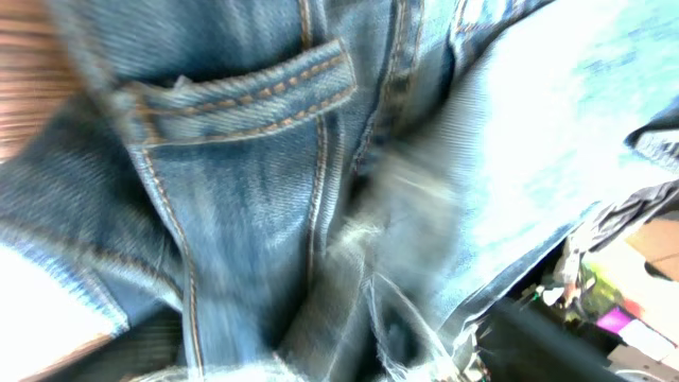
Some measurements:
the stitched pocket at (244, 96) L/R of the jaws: left
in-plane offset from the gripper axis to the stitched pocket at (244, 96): left: 2.6 cm / up: 5.4 cm
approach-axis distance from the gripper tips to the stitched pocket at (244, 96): 2.6 cm
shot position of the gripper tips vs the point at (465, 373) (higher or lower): higher
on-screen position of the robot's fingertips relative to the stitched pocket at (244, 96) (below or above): below
